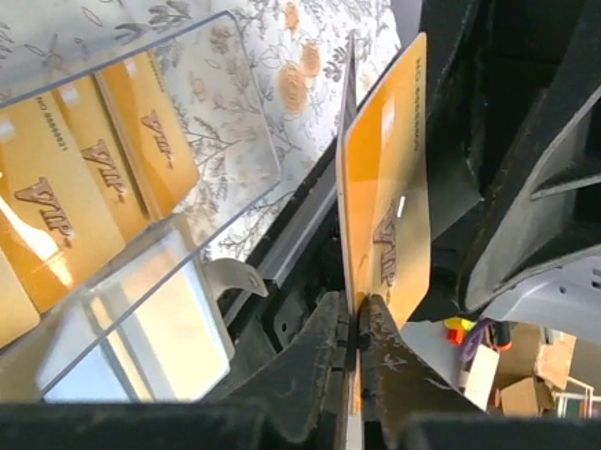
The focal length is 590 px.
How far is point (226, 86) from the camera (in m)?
0.39
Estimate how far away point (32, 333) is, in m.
0.24
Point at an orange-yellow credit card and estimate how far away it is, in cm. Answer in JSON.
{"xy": [140, 105], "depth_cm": 30.4}
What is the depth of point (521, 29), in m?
0.18
